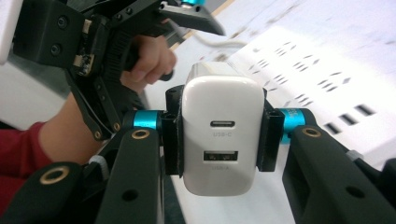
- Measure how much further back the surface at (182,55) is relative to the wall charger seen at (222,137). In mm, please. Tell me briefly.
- About 393 mm further away.
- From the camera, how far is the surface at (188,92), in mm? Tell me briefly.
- Looks like 79 mm.
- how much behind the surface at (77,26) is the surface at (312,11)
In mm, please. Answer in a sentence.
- The surface at (312,11) is farther by 170 mm.
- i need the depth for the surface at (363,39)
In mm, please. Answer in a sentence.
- The surface at (363,39) sits about 239 mm away.
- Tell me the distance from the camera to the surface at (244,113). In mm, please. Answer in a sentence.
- It's about 81 mm away.
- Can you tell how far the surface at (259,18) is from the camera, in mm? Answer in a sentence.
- The depth is 391 mm.
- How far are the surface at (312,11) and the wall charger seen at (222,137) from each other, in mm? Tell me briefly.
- About 337 mm, straight-line.
